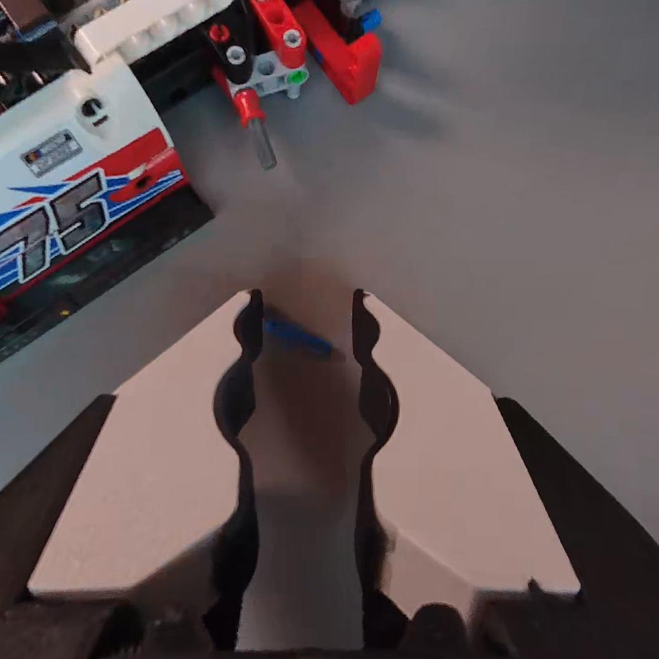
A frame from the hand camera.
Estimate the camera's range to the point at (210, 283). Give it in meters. 0.157 m
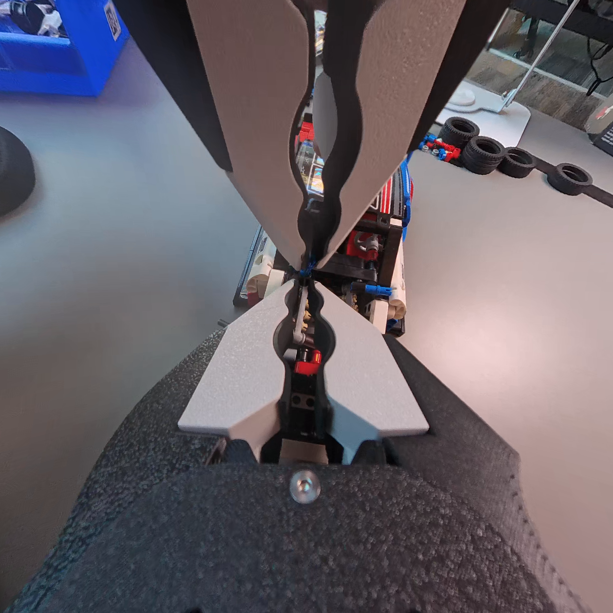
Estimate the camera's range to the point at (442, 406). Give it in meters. 0.069 m
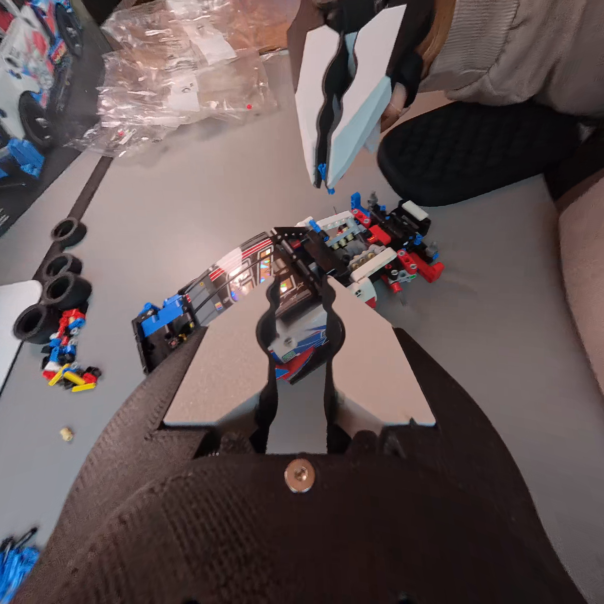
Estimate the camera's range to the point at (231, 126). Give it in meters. 0.398 m
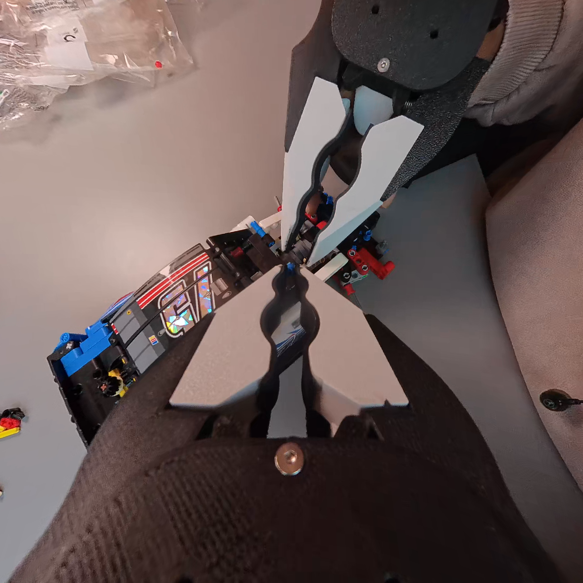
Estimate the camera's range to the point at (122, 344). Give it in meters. 0.165 m
